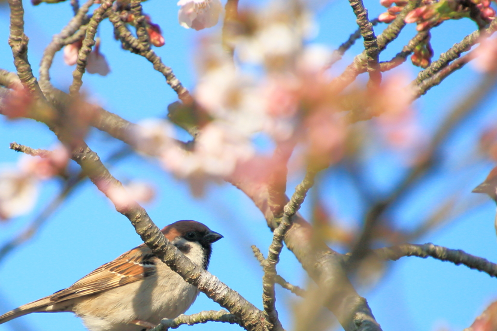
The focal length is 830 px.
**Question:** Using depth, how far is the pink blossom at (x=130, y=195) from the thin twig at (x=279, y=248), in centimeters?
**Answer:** about 9 centimeters

